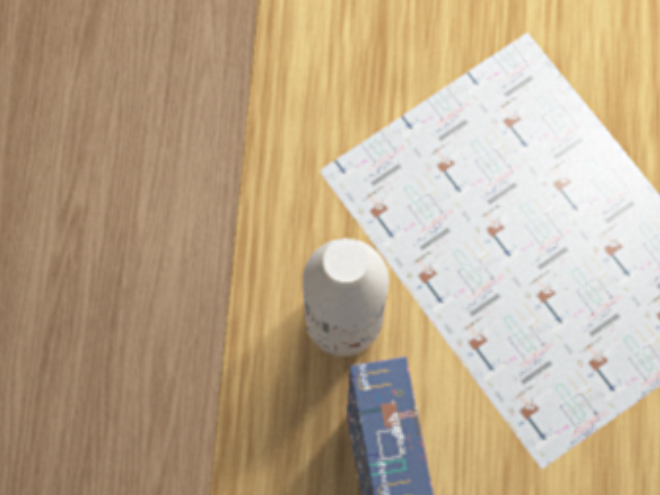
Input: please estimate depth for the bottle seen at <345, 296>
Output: Roughly 90.3cm.
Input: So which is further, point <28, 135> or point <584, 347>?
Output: Point <28, 135>.
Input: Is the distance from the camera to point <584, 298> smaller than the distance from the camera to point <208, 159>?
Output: Yes.
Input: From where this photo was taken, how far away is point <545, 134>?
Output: Roughly 107.9cm.
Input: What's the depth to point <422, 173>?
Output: Roughly 106.9cm.
